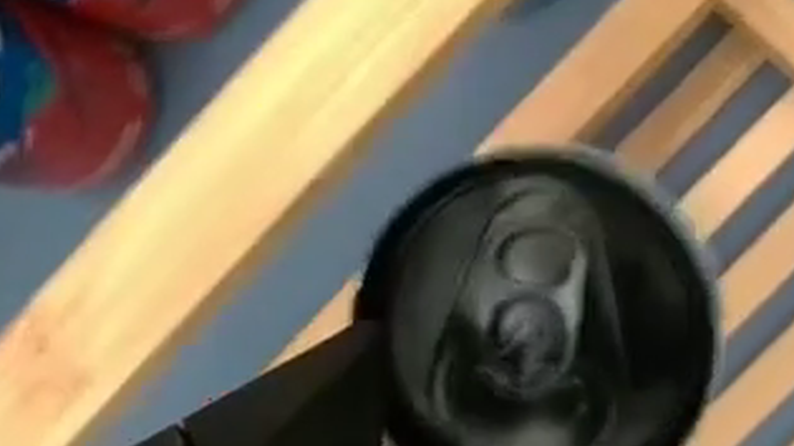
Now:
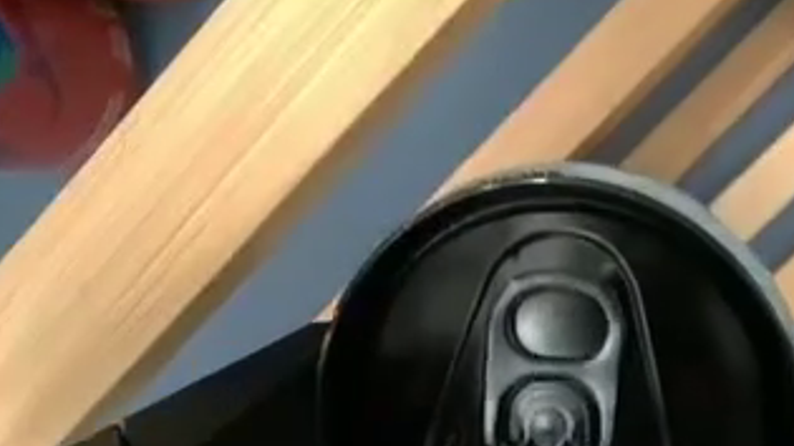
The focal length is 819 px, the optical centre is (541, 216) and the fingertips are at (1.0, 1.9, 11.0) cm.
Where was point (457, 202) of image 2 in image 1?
[461, 172]
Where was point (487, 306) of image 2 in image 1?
[484, 247]
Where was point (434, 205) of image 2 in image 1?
[442, 176]
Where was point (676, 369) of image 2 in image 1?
[627, 293]
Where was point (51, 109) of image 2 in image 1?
[77, 132]
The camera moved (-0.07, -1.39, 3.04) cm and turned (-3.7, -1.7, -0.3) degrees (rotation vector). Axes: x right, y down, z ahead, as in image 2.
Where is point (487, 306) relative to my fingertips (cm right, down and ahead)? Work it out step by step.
In image 1: (484, 247)
Lens distortion: small
Corrected for the turn = (484, 247) rotated by (3.7, 1.7, 0.3) degrees = (508, 194)
Parallax in y = 194 - 306 = -112 px
Pixels from centre = 194 - 216 = -22 px
Depth = (focal length * move down - pixels from centre * move ahead) / parallax = (819 * (-1.39) - (-22) * 3.04) / (-112) = (-1138.41 - (-66.88)) / (-112) = -1071.53 / (-112) = 9.6 cm
Right of the camera = (x - centre x) * depth / focal length = (487 - 541) * 9.6 / 819 = -0.6 cm
Down from the camera = (y - centre y) * depth / focal length = (306 - 216) * 9.6 / 819 = 1.1 cm
From the fingertips = (right, down, depth) - fingertips = (-0.6, 1.1, 9.6) - (1.0, 1.9, 11.0) = (-1.6, -0.8, -1.4) cm
Between the fingers? maybe
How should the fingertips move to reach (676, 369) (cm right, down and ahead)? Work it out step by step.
In image 1: (627, 293)
Lens distortion: small
Corrected for the turn = (627, 293) rotated by (3.7, 1.7, 0.3) degrees = (651, 241)
Parallax in y = 241 - 369 = -128 px
Pixels from centre = 241 - 216 = 25 px
Depth = (focal length * move down - pixels from centre * move ahead) / parallax = (819 * (-1.39) - 25 * 3.04) / (-128) = (-1138.41 - 76) / (-128) = -1214.41 / (-128) = 9.5 cm
Right of the camera = (x - centre x) * depth / focal length = (676 - 541) * 9.5 / 819 = 1.6 cm
Down from the camera = (y - centre y) * depth / focal length = (369 - 216) * 9.5 / 819 = 1.8 cm
From the fingertips = (right, down, depth) - fingertips = (1.6, 1.8, 9.5) - (1.0, 1.9, 11.0) = (0.6, -0.1, -1.5) cm
Between the fingers? yes
